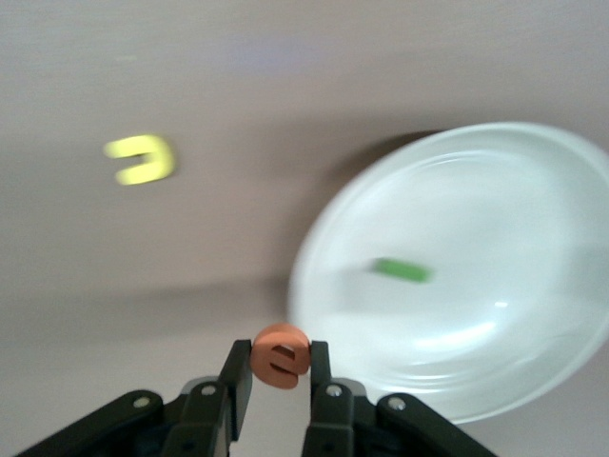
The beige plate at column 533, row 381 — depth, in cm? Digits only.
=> 24.5
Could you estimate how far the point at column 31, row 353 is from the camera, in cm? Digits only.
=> 23.2
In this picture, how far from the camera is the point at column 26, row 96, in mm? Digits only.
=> 177
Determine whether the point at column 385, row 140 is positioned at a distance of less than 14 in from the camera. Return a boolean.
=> True
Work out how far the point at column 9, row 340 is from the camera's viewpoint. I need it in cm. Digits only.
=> 22.7
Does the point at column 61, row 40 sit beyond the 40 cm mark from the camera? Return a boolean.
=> False
